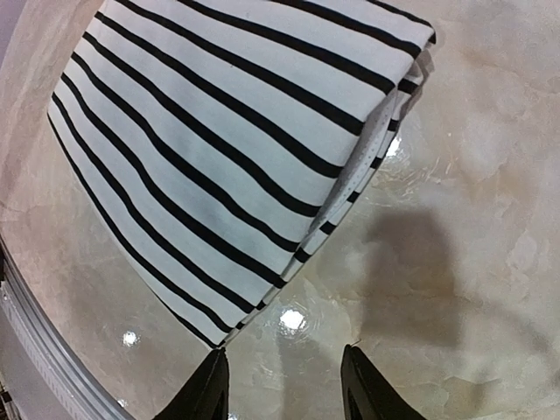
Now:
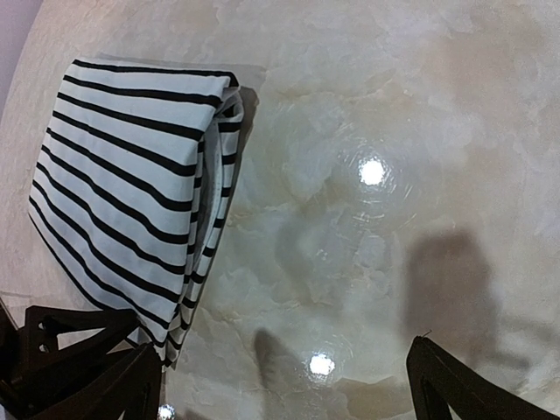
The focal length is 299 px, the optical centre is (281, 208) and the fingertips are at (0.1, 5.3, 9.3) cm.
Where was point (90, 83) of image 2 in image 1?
out of view
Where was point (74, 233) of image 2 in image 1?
[117, 153]
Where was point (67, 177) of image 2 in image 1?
[119, 78]
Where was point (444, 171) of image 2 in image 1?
out of view
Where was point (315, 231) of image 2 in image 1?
[477, 218]
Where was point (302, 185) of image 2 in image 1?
[474, 163]
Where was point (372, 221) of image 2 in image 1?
[533, 224]
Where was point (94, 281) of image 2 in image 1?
[139, 225]
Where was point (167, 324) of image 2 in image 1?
[252, 307]
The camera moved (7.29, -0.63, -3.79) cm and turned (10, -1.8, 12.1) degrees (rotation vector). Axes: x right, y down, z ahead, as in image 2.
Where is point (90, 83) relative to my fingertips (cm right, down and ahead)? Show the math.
Same point in image 1: out of view, so can't triangulate
Estimated depth: about 20.4 cm
Right of the camera: about -16.3 cm
Down from the camera: about -10.7 cm
Offset = (right, down, depth) - fingertips = (-16.3, -10.7, 20.4) - (0.1, 5.3, 9.3) = (-16.4, -16.0, 11.1) cm
Between the fingers? no
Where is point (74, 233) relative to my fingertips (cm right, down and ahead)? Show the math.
Same point in image 1: (117, 153)
Lens distortion: too large to triangulate
Estimated depth: about 19.7 cm
Right of the camera: about -16.3 cm
Down from the camera: about 1.9 cm
Offset = (right, down, depth) - fingertips = (-16.3, 1.9, 19.7) - (0.1, 5.3, 9.3) = (-16.4, -3.4, 10.4) cm
Between the fingers? no
